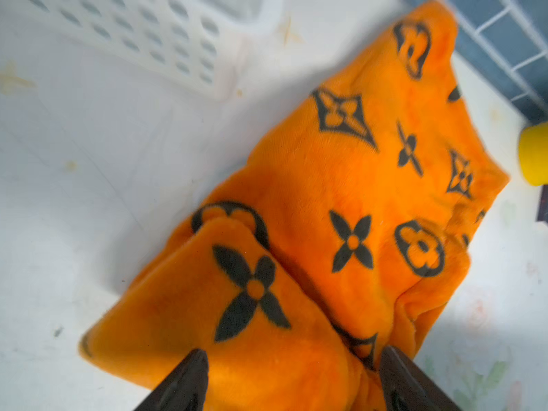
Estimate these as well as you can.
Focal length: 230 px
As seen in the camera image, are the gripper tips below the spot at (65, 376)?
no
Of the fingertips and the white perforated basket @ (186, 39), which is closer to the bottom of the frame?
the fingertips
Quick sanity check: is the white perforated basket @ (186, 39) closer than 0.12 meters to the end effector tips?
no
